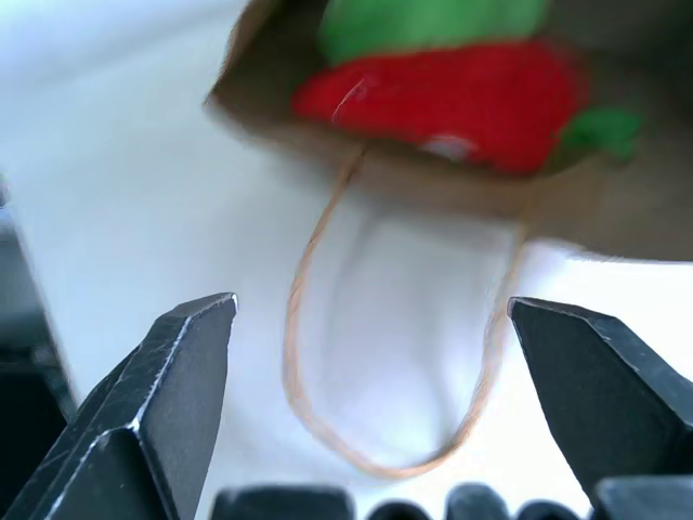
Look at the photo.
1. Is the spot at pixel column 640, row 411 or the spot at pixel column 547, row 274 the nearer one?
The spot at pixel column 640, row 411
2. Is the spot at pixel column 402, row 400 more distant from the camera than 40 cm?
No
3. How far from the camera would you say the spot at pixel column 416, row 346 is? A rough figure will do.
16 cm
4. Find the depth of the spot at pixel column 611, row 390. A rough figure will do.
7 cm
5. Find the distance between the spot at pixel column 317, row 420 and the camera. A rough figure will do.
15 cm
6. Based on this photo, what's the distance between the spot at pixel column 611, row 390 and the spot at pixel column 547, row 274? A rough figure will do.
11 cm
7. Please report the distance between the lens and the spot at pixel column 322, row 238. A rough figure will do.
18 cm
